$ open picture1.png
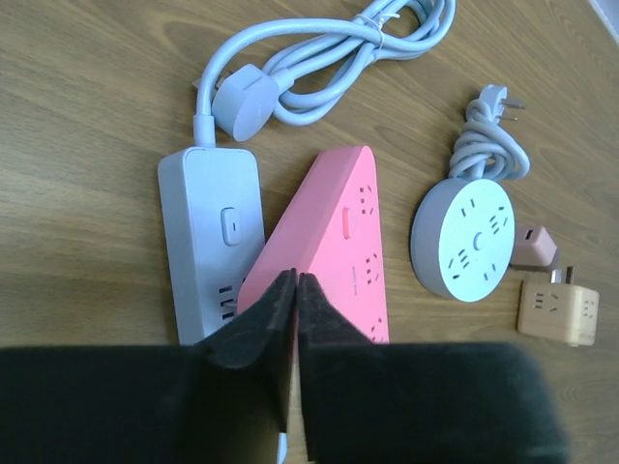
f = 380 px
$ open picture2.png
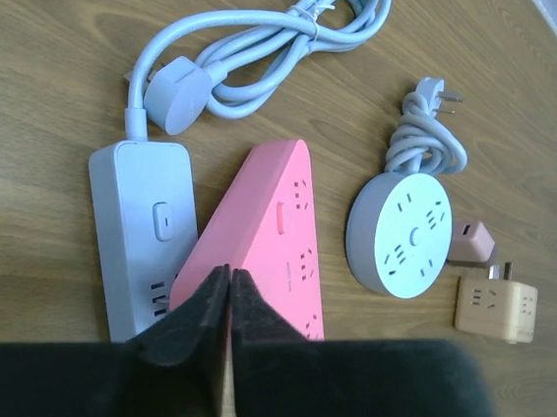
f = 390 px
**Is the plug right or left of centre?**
Right.

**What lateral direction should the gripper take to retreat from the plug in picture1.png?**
Left.

